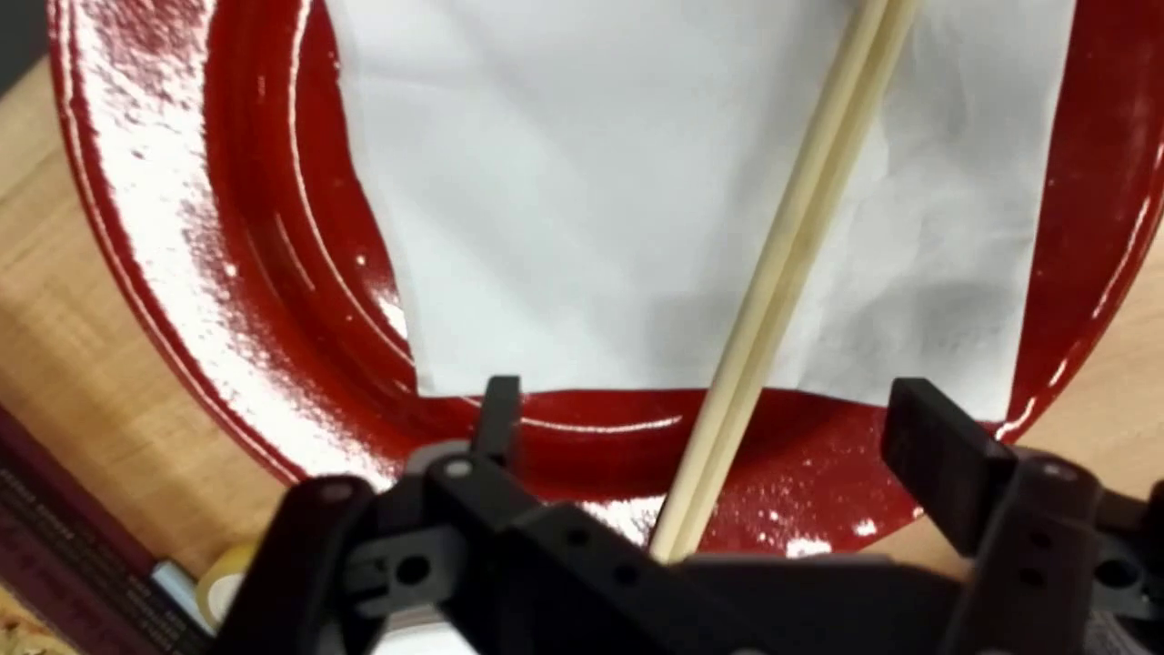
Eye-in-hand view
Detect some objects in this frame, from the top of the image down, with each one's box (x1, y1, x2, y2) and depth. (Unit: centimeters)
red plate: [49, 0, 1164, 554], 17.3 cm
white paper sheet: [327, 0, 1074, 419], 17.7 cm
wooden chopstick: [649, 0, 919, 562], 14.4 cm
dark red book: [0, 408, 210, 655], 23.1 cm

